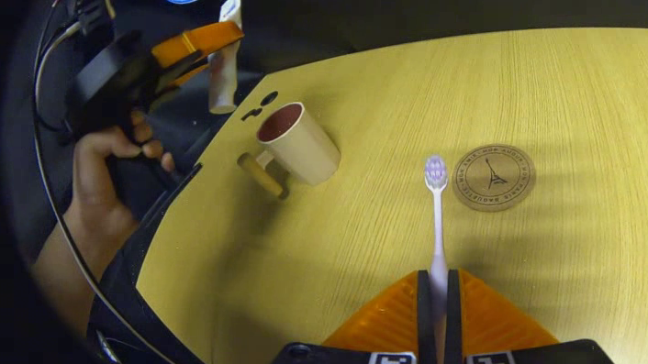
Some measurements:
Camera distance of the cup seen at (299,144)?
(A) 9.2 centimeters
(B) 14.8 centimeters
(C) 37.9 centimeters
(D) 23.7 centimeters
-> C
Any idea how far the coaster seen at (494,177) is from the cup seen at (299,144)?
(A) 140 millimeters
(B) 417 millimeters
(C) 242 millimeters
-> C
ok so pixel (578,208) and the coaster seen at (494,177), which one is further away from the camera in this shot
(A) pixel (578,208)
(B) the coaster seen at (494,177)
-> B
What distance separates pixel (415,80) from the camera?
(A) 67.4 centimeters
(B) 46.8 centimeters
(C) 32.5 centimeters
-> B
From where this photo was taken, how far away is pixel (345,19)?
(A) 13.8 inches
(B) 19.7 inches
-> B
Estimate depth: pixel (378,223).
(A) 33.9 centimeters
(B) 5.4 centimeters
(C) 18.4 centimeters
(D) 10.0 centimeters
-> A
